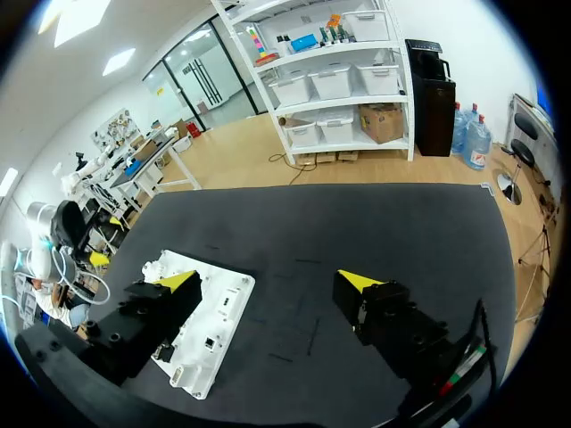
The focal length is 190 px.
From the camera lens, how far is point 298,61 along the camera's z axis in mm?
1289

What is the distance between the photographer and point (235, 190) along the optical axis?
50.9cm

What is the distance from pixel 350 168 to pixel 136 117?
417.3cm

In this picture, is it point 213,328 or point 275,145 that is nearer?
point 213,328

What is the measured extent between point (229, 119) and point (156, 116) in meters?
1.844

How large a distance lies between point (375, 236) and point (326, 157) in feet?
4.487

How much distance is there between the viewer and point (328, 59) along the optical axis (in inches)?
46.65

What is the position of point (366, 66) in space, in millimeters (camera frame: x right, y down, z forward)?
(564, -891, 823)

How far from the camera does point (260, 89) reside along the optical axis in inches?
48.19

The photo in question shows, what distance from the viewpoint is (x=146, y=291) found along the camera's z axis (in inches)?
2.44

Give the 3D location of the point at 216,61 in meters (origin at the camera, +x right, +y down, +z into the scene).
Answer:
(-0.990, -2.458, 2.324)

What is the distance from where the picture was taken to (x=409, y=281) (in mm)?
202

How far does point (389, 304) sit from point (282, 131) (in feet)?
5.024

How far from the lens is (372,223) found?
0.292 meters

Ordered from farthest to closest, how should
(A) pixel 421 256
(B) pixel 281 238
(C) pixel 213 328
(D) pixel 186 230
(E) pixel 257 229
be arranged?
(D) pixel 186 230 > (E) pixel 257 229 > (B) pixel 281 238 > (C) pixel 213 328 > (A) pixel 421 256

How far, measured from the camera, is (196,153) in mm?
2886

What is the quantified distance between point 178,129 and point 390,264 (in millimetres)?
4050

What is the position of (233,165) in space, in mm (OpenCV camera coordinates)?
(-488, -504, 2105)

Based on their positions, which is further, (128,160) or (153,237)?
(128,160)

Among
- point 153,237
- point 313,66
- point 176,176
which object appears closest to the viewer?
point 153,237

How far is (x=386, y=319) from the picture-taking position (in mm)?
55

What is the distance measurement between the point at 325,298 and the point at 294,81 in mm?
1355

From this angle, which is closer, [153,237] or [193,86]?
[153,237]
